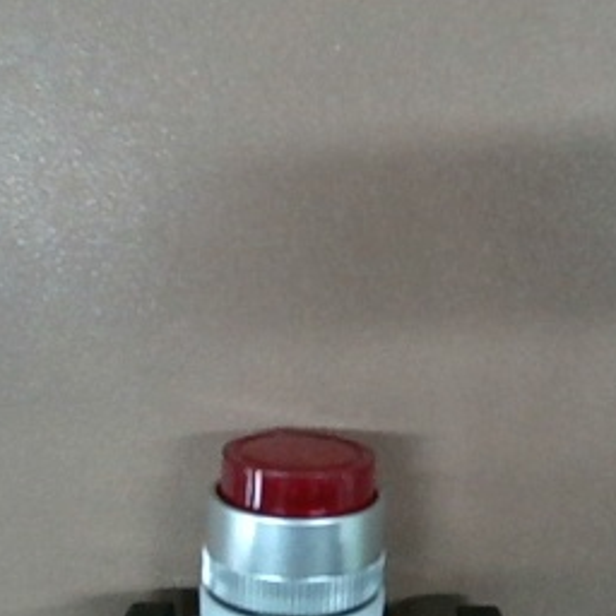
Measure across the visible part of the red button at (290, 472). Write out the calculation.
Physical span ≈ 2.2 cm
Endpoints: (222, 472), (374, 472)
Apparent span = 374 - 222 = 152 px
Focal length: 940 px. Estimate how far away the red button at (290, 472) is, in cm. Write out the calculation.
Distance from the camera = focal length · physical span / apparent span = 940 · 2.2 / 152 = 13.6 cm
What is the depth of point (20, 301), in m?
0.15
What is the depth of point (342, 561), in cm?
13.4
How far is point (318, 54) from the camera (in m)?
0.15
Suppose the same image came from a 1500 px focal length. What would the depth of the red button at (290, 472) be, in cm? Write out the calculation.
Distance from the camera = focal length · physical span / apparent span = 1500 · 2.2 / 152 = 21.7 cm
